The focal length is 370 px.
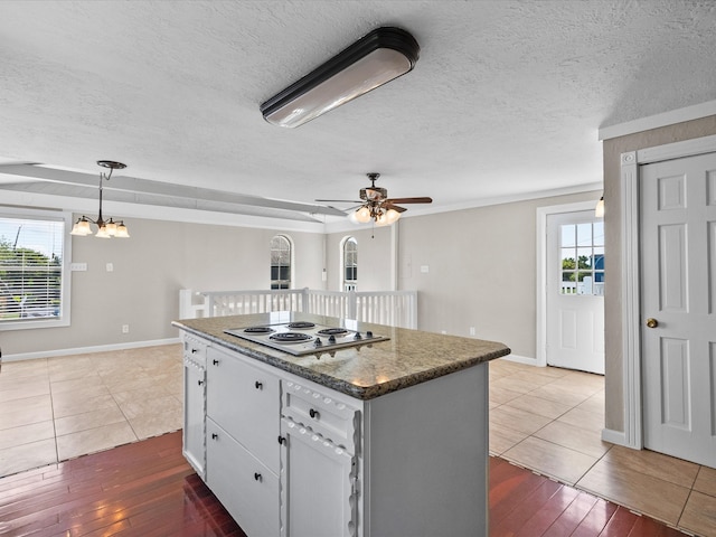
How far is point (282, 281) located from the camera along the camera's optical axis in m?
8.05

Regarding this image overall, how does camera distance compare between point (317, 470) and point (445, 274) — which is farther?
point (445, 274)

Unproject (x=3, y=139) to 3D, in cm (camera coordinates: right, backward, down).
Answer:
(-291, -305, -106)

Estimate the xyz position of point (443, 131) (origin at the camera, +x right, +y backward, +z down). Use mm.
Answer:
(673, -2916, -1078)

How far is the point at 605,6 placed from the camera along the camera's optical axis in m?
1.51

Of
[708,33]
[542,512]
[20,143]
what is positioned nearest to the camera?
[708,33]

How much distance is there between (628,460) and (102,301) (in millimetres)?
6728

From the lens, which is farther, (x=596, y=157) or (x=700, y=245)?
(x=596, y=157)

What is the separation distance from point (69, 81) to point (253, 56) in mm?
1148

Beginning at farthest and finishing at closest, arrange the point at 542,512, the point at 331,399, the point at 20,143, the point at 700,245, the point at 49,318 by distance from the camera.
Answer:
the point at 49,318 → the point at 20,143 → the point at 700,245 → the point at 542,512 → the point at 331,399

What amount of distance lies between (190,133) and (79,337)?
175 inches

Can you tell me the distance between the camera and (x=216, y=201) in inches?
258

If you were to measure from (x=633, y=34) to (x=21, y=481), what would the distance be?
4.15m

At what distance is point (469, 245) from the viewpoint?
5734mm

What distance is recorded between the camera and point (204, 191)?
5.93 meters

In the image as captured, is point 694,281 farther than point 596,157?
No

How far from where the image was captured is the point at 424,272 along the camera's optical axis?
6.34 metres

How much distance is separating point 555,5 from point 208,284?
6.55m

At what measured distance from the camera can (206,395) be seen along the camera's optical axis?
7.00 feet

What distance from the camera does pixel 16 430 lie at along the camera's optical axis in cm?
303

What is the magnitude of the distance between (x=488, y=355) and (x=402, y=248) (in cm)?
519

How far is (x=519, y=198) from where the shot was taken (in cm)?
513

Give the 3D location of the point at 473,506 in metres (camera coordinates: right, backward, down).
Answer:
(0.50, -1.59, 1.02)
